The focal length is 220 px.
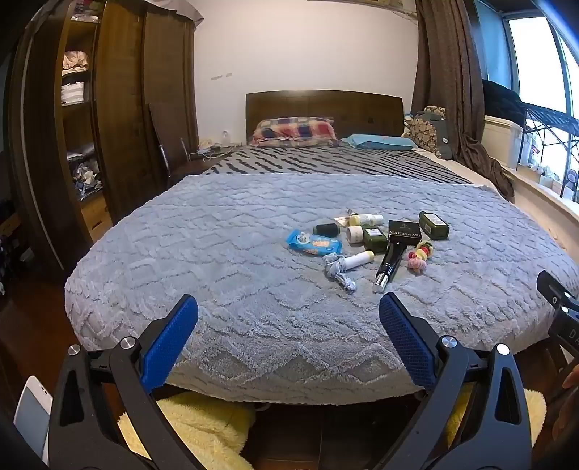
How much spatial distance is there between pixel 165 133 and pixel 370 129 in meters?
1.75

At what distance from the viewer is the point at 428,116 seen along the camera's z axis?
144.7cm

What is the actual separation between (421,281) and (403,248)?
0.282 feet

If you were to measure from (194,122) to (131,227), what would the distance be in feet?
6.21

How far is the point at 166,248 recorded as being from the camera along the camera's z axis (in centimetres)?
41.9

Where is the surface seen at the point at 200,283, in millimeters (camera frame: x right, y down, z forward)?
(-145, 82, 333)

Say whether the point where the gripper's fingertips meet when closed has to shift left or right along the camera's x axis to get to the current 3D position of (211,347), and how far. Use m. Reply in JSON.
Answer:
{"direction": "left", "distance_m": 0.105}

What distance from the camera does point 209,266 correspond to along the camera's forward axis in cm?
36.9

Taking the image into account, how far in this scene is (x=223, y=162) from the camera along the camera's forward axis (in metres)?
1.23

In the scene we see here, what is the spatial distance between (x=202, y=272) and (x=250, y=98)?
76.62 inches

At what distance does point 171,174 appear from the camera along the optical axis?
1.46 metres

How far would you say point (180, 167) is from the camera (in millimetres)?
1566

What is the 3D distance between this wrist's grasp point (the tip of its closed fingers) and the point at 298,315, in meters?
0.17

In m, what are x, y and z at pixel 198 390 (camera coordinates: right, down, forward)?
(-0.148, 0.254, 0.271)

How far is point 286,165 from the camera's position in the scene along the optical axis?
3.680 feet

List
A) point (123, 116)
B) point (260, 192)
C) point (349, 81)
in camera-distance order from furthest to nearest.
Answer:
point (349, 81) > point (123, 116) > point (260, 192)

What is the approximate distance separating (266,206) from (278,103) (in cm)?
162.6

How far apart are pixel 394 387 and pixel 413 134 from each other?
2.04 m

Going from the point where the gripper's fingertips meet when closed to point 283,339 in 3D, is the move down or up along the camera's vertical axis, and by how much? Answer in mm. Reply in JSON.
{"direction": "down", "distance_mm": 100}

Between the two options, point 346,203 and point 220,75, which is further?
point 220,75

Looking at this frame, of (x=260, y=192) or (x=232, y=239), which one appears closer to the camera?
(x=232, y=239)

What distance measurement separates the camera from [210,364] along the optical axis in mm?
253

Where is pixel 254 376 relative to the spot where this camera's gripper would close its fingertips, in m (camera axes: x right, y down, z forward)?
(-0.047, 0.157, 0.122)

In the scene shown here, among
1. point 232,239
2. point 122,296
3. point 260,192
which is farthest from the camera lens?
point 260,192

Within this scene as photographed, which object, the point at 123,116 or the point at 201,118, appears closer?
the point at 123,116

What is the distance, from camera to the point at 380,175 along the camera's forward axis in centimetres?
83.3

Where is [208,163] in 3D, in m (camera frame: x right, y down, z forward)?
(-0.612, -0.522, 1.540)
